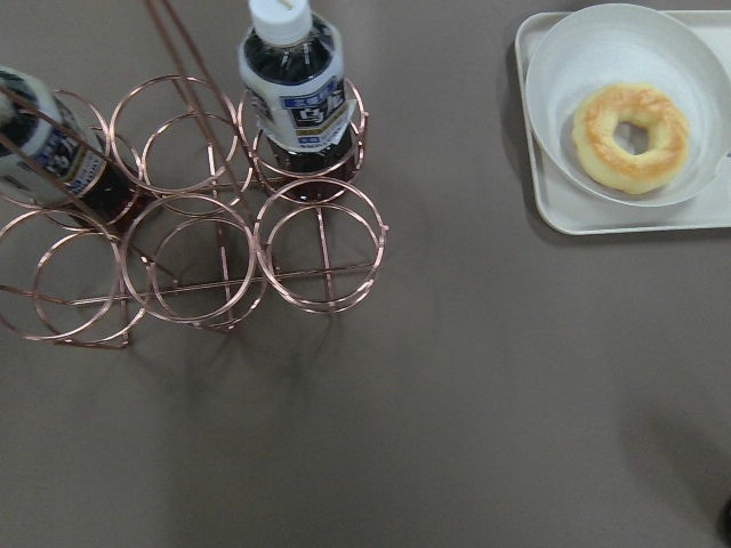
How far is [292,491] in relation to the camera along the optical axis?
428 millimetres

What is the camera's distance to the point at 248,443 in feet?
1.422

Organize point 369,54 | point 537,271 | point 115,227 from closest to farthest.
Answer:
point 115,227, point 537,271, point 369,54

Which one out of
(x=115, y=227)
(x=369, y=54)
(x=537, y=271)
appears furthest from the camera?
(x=369, y=54)

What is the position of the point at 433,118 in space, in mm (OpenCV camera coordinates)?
(63, -148, 495)

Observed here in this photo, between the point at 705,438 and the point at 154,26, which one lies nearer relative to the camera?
the point at 705,438

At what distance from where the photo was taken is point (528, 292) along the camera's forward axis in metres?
0.468

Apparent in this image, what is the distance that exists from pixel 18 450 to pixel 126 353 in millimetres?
111

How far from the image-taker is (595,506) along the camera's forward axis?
17.21 inches

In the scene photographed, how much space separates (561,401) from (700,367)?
0.426ft

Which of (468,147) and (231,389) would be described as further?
(468,147)

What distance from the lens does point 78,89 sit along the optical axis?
1.585ft

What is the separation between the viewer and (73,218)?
0.423 m

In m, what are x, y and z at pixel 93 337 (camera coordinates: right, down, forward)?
(-0.228, 0.050, 0.444)

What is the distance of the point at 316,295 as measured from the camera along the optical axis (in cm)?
45.9

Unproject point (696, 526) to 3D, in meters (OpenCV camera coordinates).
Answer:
(0.274, 0.207, 0.438)

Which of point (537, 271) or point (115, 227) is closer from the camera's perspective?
point (115, 227)

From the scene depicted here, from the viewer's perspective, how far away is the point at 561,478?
1.444ft

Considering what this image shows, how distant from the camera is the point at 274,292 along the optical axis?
457 mm

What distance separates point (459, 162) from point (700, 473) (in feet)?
1.106

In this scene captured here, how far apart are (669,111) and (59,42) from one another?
558mm

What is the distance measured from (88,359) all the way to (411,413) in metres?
0.272

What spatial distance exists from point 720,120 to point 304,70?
0.417m
